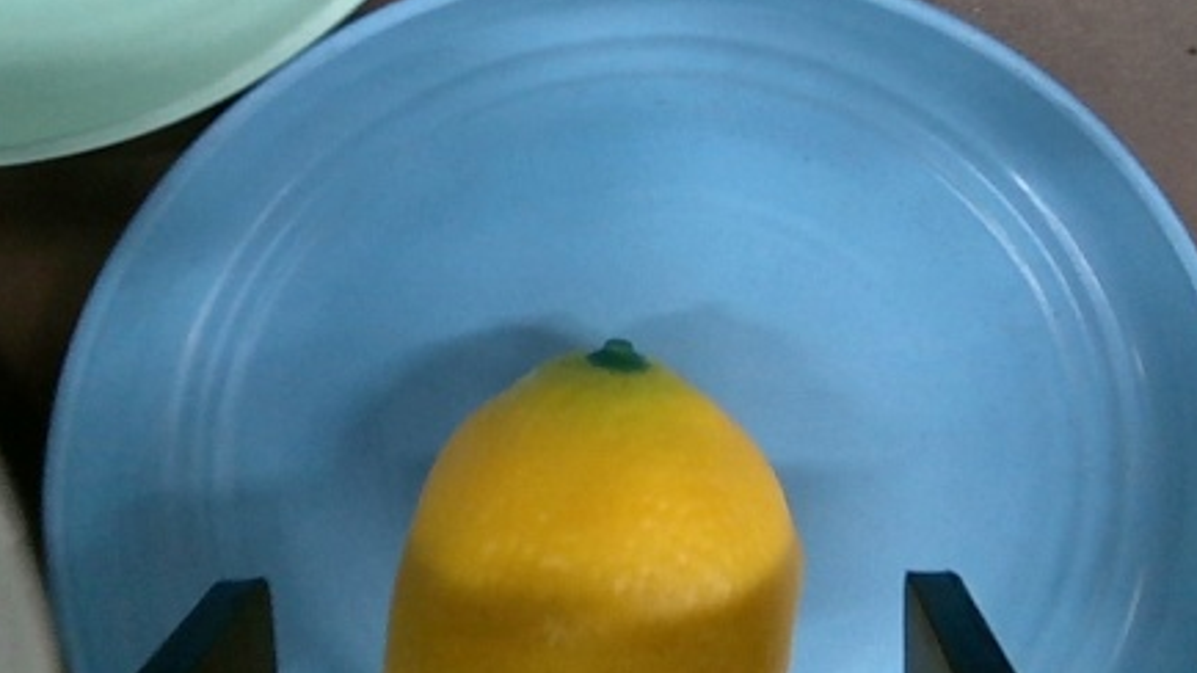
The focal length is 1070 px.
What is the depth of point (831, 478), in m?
0.191
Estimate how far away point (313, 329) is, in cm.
17.7
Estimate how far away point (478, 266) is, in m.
0.179
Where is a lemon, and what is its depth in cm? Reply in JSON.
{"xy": [594, 599], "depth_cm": 13.4}
